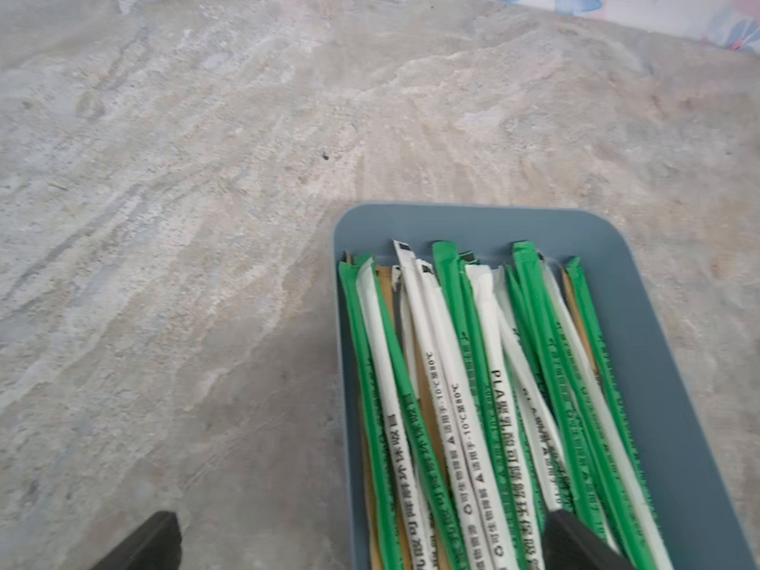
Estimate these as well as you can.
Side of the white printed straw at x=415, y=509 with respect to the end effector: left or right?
right

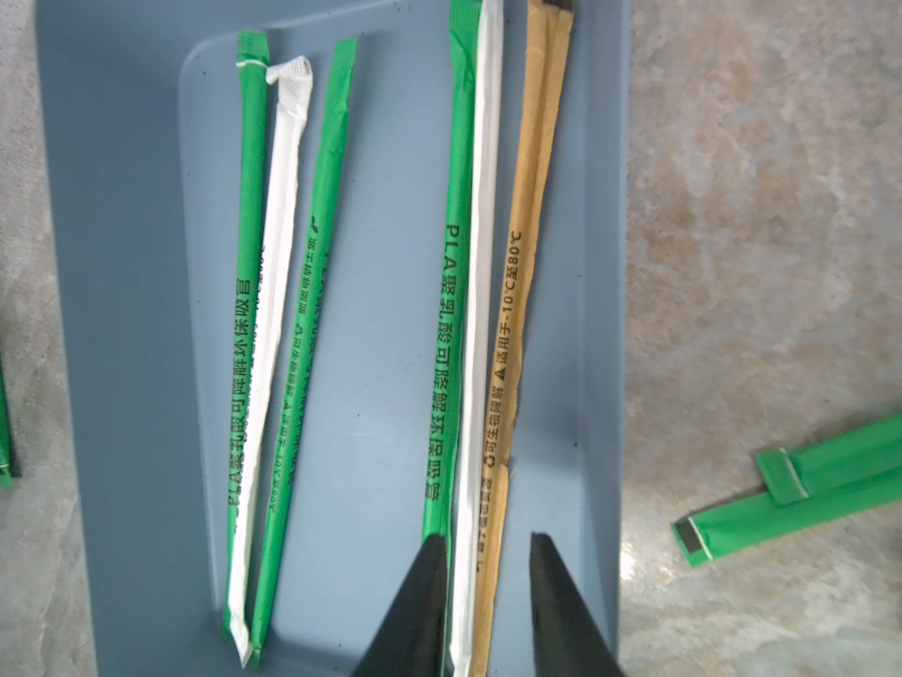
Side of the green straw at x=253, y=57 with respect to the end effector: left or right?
left

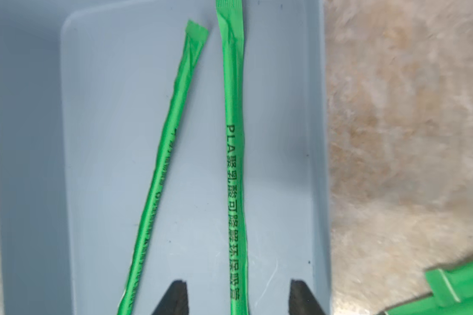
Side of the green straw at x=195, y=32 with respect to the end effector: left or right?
left

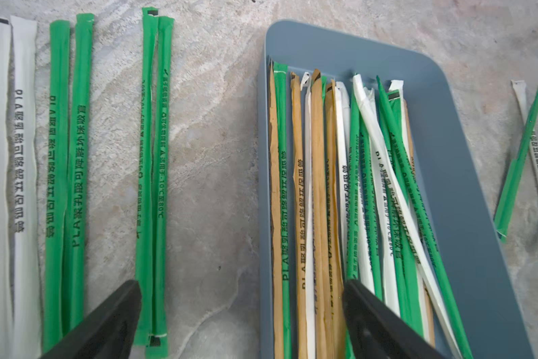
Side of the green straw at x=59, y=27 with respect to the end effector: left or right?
left

